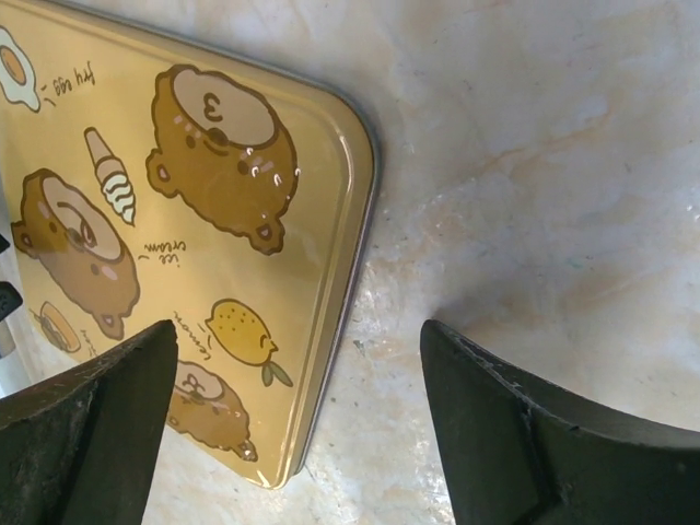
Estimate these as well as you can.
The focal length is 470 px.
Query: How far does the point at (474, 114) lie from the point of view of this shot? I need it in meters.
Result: 0.121 meters.
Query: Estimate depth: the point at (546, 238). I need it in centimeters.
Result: 12.5 centimeters.
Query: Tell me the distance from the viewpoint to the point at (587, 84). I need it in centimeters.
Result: 10.8 centimeters.
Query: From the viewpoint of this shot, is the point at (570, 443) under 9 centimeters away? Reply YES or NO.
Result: YES.
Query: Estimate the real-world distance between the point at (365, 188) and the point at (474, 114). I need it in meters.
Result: 0.034 meters.
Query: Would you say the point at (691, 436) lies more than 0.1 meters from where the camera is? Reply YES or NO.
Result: NO.
